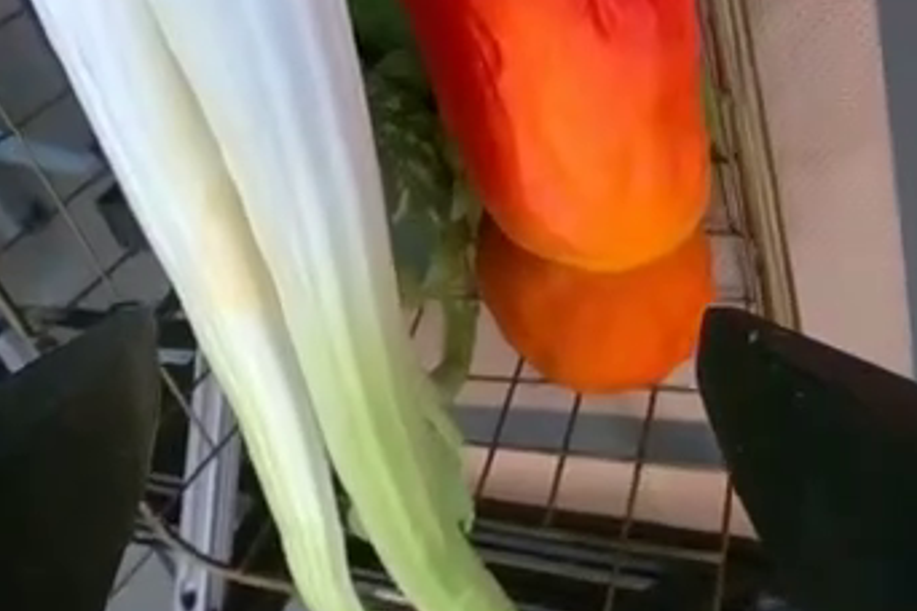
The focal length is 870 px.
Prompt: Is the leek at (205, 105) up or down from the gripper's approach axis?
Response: up

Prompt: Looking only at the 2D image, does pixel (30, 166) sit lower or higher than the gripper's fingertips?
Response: higher

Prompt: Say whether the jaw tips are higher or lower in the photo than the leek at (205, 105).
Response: lower

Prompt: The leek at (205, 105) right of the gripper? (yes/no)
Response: no

